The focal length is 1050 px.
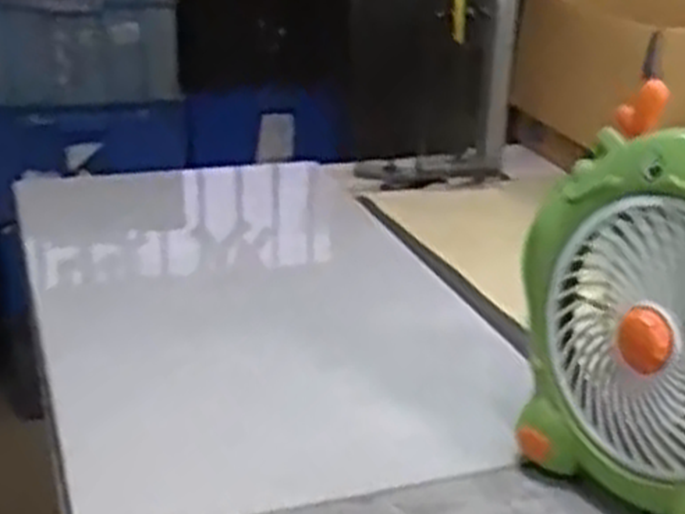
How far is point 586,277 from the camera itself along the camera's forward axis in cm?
70.8

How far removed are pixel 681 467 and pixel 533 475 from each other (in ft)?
0.346

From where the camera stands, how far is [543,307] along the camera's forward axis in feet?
2.221

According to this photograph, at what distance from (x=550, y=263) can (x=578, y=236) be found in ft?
0.086

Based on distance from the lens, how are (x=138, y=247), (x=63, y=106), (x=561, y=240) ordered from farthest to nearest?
(x=138, y=247)
(x=63, y=106)
(x=561, y=240)

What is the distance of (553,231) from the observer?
66.3 cm

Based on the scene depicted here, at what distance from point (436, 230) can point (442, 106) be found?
67.1cm

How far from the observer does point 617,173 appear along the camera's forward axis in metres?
0.632

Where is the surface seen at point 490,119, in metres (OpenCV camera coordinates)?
(0.179, -0.167, 1.264)

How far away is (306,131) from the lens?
2.233 metres

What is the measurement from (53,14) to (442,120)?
30.50 inches

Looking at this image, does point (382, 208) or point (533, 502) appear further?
point (382, 208)

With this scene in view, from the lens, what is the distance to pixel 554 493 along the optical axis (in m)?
0.695

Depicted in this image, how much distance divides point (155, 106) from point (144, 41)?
15.6 cm

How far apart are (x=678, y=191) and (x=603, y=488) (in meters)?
0.207

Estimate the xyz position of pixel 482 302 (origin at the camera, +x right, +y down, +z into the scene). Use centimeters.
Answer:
(18.2, 6.0, 135.9)

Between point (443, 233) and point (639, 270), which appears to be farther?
point (443, 233)

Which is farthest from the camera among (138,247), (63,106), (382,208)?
(138,247)

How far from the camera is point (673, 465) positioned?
63.3cm

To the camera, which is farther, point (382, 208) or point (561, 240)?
point (382, 208)

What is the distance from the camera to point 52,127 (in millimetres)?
2192

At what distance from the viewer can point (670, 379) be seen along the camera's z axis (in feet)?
1.984

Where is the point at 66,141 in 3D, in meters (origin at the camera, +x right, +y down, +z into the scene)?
(-0.565, -0.237, 2.231)
